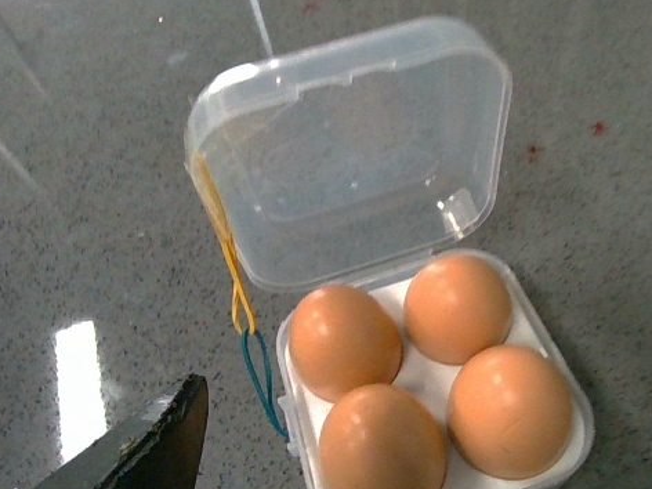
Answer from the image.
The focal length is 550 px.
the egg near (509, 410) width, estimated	4 centimetres.
